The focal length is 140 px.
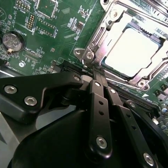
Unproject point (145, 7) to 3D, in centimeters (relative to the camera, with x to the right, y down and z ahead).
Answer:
(5.3, -6.6, 11.9)

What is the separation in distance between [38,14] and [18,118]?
4.18 inches

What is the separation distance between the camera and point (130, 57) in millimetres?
141

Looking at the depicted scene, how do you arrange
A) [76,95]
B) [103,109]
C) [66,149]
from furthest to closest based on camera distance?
[76,95]
[103,109]
[66,149]

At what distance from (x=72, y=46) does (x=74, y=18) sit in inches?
1.13

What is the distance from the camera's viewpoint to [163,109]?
179mm

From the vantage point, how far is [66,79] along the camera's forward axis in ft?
0.34

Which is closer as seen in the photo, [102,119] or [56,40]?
[102,119]

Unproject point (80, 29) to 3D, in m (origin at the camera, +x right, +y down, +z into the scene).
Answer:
(-0.004, -0.054, 0.137)

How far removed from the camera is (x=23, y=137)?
6.4 cm

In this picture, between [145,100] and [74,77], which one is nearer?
[74,77]

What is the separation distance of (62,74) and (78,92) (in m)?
0.02

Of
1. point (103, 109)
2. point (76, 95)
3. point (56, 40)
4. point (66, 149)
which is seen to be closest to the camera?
point (66, 149)

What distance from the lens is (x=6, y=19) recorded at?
0.14 meters

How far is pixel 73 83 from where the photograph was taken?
0.10 meters

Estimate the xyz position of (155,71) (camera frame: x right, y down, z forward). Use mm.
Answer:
(79, -13, 151)

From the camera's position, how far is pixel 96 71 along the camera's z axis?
149 millimetres

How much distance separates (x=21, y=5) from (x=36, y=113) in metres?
0.11

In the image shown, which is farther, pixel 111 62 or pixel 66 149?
pixel 111 62

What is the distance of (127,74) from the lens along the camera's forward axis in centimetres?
15.4

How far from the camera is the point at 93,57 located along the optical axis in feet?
0.48

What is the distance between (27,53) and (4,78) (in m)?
0.09

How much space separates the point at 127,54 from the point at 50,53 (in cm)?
8.3
